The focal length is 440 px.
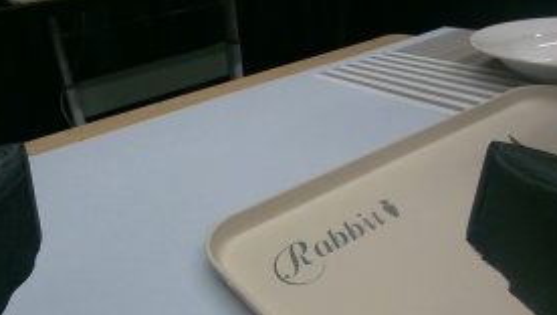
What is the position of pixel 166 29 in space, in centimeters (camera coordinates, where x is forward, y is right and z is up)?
(175.4, -45.7, 52.0)

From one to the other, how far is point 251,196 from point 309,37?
5.731ft

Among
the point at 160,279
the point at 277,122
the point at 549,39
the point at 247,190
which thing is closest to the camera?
the point at 160,279

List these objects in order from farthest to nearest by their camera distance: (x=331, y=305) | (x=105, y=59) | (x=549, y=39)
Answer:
(x=105, y=59) > (x=549, y=39) > (x=331, y=305)

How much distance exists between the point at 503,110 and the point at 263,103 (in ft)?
0.772

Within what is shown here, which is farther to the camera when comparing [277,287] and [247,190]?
[247,190]

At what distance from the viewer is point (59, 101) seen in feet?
5.334

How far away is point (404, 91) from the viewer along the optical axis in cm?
50.0

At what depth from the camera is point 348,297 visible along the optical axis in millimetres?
238

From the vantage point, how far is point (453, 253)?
0.265 meters

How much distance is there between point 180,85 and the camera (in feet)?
5.501

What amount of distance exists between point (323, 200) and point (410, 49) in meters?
0.390

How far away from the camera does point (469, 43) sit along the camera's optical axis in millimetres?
631

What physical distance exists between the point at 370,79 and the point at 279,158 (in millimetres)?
211

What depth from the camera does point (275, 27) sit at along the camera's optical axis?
190.4cm

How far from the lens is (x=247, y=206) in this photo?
0.294 metres

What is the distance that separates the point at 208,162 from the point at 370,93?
0.214 meters

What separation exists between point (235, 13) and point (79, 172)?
139.0 cm

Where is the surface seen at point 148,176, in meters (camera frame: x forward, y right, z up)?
(0.374, -0.114, -0.017)

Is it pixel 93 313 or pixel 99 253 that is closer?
pixel 93 313

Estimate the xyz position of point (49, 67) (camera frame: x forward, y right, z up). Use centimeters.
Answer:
(156.5, -86.2, 34.0)

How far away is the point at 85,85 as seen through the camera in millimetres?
1580

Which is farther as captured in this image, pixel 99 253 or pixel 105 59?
pixel 105 59
